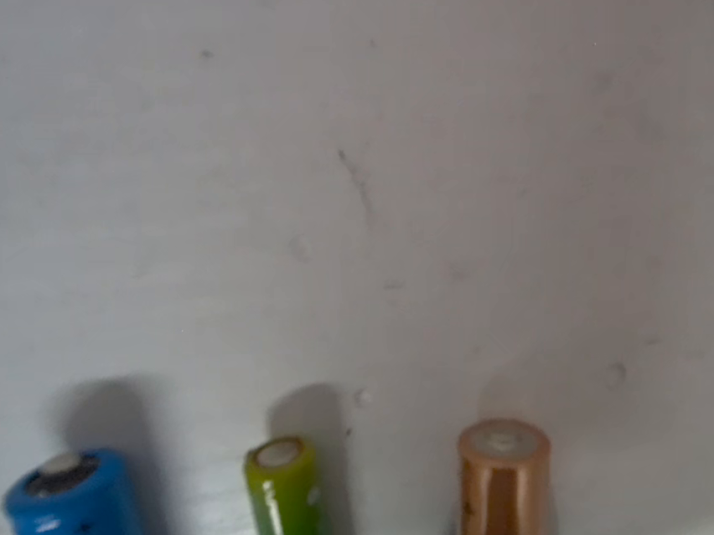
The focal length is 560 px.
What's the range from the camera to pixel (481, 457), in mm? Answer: It's about 78 mm away.
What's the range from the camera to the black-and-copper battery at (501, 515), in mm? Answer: It's about 76 mm away.
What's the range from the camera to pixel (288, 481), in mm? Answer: It's about 82 mm away.
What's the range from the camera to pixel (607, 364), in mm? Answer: It's about 82 mm away.
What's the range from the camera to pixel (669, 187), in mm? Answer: It's about 74 mm away.
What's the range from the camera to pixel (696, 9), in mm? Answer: It's about 68 mm away.
